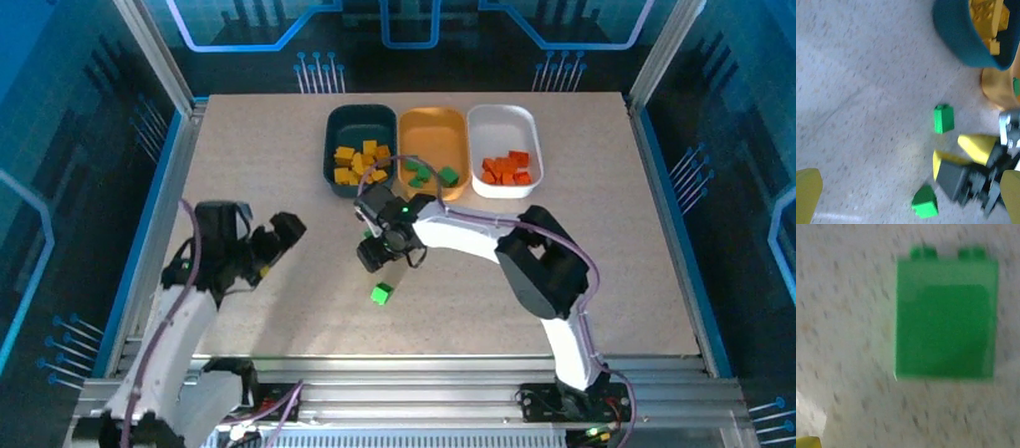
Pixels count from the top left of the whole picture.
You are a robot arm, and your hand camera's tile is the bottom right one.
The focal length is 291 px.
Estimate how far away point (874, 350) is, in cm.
10.8
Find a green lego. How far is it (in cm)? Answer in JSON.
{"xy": [946, 319], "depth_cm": 9.0}
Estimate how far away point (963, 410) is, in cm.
10.8
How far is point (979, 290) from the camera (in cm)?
8.8
